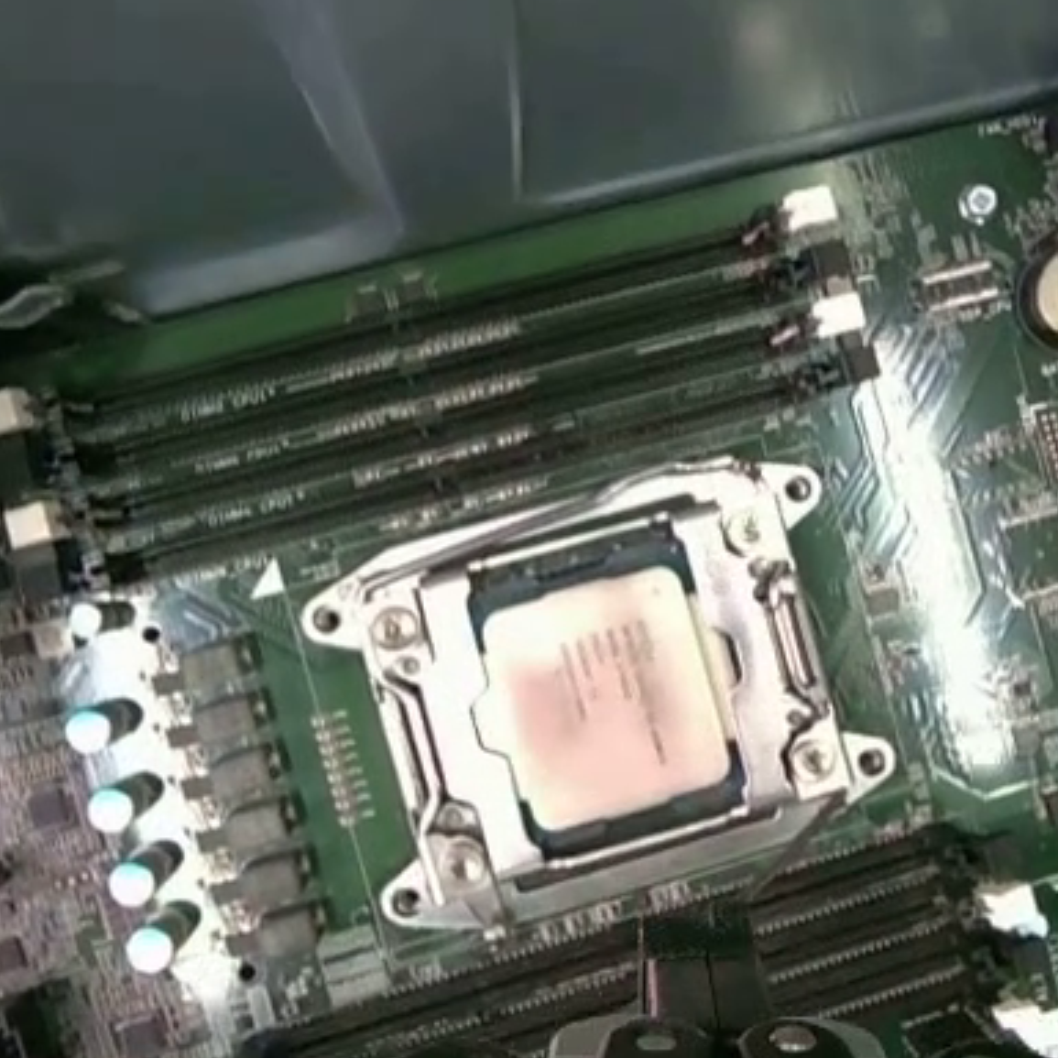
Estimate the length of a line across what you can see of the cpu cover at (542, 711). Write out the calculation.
Physical span ≈ 8.2 cm
Opposite edges: (394, 753), (812, 636)
Span in the image = √((812 - 394)² + (753 - 636)²) = 434 px
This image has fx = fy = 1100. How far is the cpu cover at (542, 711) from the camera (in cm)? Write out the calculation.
Distance from the camera = focal length · physical span / span in the image = 1100 · 8.2 / 434 = 20.8 cm
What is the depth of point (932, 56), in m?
0.185
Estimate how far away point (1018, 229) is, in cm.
22.2
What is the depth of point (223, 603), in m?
0.205
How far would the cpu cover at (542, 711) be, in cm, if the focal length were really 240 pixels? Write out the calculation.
Distance from the camera = focal length · physical span / span in the image = 240 · 8.2 / 434 = 4.5 cm
